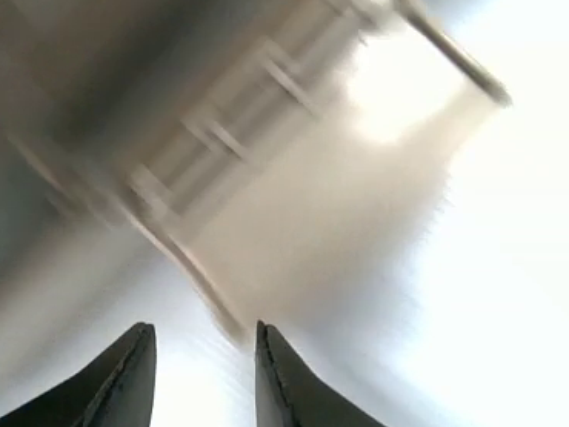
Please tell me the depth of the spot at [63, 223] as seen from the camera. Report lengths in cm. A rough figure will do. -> About 25 cm.
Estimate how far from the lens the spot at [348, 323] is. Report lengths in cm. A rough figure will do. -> About 24 cm.
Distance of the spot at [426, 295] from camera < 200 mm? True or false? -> False.
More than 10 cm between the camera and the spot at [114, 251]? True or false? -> True.
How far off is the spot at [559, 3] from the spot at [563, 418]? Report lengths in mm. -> About 150 mm.
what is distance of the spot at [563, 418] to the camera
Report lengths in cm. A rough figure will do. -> About 22 cm.
